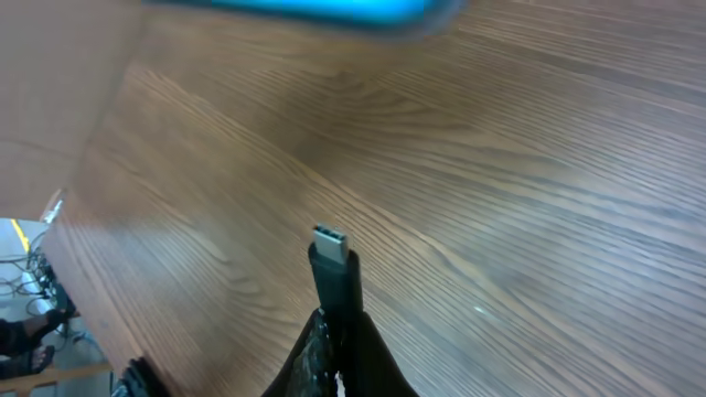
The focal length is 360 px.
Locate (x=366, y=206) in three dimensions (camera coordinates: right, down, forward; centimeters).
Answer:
(1.9, 1.1, 39.8)

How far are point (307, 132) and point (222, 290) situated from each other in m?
0.236

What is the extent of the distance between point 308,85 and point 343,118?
79 mm

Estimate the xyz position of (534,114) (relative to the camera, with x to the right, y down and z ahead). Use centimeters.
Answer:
(17.4, -7.8, 33.5)

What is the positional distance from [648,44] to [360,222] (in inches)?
12.03

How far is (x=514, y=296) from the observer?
0.315 meters

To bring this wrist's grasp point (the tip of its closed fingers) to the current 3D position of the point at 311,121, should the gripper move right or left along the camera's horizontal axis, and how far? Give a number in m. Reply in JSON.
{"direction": "left", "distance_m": 0.048}

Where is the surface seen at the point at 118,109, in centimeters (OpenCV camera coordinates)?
(-44.3, -16.7, 68.0)

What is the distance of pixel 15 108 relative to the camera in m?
0.630

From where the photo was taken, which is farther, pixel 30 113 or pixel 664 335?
pixel 30 113

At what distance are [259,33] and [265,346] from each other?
438 millimetres

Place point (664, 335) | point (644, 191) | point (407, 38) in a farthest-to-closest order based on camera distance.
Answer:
point (407, 38)
point (644, 191)
point (664, 335)

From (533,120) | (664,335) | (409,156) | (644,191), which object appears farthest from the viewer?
(409,156)

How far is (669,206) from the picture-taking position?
277 mm

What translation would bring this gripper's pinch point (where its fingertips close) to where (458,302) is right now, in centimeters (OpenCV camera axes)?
(10.2, 6.4, 24.0)

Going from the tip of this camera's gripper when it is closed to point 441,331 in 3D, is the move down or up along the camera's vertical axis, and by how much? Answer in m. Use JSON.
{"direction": "down", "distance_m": 0.092}

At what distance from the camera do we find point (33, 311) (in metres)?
2.279

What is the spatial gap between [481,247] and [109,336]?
583 mm

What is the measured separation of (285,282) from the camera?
429 mm

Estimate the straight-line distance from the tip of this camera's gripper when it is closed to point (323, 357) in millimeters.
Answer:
29

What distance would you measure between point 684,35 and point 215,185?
532mm

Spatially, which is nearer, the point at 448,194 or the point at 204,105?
the point at 448,194

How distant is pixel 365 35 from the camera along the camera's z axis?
1.451 ft

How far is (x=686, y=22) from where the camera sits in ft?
0.965

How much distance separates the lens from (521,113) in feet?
1.118

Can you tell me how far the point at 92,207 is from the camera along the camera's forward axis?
65.9cm

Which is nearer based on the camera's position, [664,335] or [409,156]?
[664,335]
